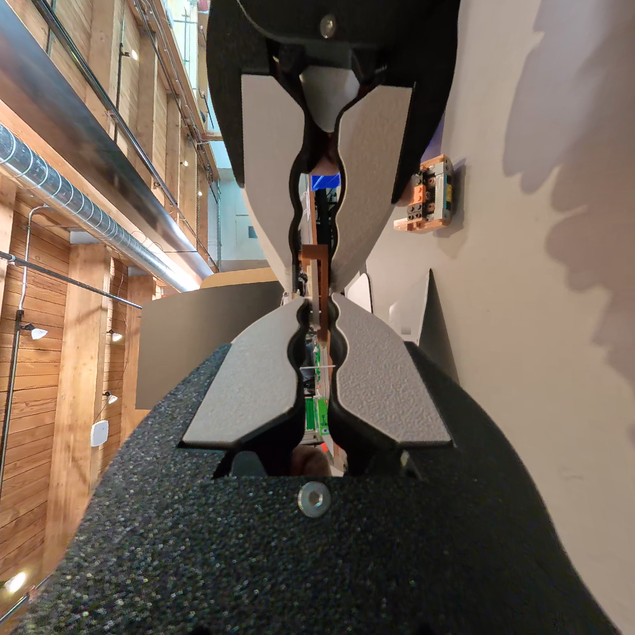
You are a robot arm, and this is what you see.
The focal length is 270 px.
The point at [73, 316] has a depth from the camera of 3070 mm.
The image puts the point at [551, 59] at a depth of 169 mm.
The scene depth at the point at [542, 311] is 182 mm.
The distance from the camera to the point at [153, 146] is 4807 mm.
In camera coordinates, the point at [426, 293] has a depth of 298 mm.
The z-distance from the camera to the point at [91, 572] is 42 mm.
